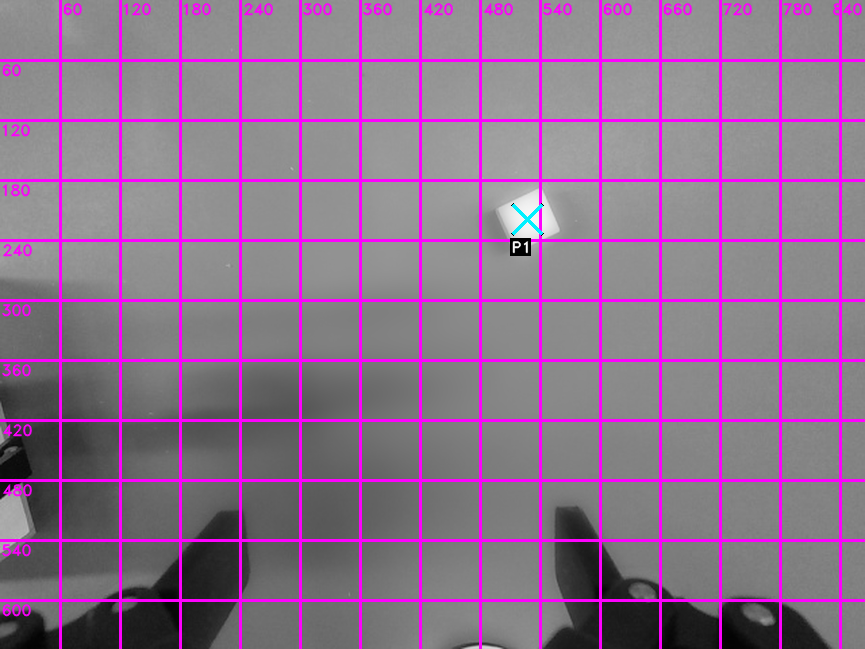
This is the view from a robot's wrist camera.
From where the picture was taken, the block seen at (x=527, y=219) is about 55 centimetres away.
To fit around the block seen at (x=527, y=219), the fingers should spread 6 centimetres.
